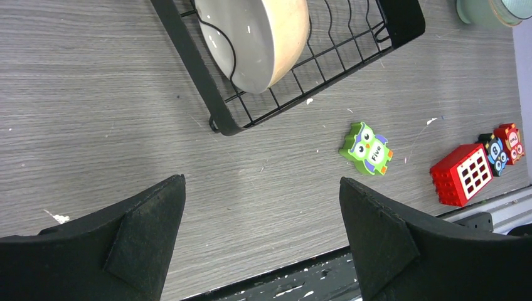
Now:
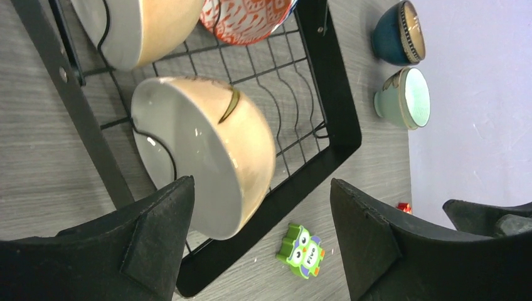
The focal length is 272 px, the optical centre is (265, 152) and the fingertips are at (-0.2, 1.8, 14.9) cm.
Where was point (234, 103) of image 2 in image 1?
out of view
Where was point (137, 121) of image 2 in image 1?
[200, 11]
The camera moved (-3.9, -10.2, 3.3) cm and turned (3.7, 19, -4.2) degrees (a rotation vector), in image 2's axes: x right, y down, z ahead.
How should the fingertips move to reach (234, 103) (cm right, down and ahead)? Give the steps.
In image 1: out of view, so can't triangulate
Depth by eye ≈ 15.7 cm
Right of the camera = (x − centre x) × depth / focal length = (234 − 265) × 15.7 / 272 = -1.8 cm
Down from the camera = (y − centre y) × depth / focal length = (103 − 152) × 15.7 / 272 = -2.8 cm
From the fingertips = (right, down, depth) − fingertips = (-1.8, -2.8, 15.7) − (-0.2, 1.8, 14.9) = (-1.6, -4.6, 0.8) cm
Between the fingers? no
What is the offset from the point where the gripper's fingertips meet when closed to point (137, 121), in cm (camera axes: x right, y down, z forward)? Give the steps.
In image 1: (200, 11)
Lens distortion: small
Without the rotation = (200, 11) rotated by (-3.7, -19, 4.2) degrees = (108, 6)
Parallax in y = 6 − 121 = -115 px
Pixels from centre = 6 − 152 = -146 px
Depth = (focal length × move down − pixels from centre × move ahead) / parallax = (272 × (-10.2) − (-146) × 3.3) / (-115) = (-2774.4 − (-481.8)) / (-115) = -2292.6 / (-115) = 19.9 cm
Right of the camera = (x − centre x) × depth / focal length = (137 − 265) × 19.9 / 272 = -9.4 cm
Down from the camera = (y − centre y) × depth / focal length = (121 − 152) × 19.9 / 272 = -2.3 cm
From the fingertips = (right, down, depth) − fingertips = (-9.4, -2.3, 19.9) − (-0.2, 1.8, 14.9) = (-9.2, -4.1, 5.0) cm
Between the fingers? no
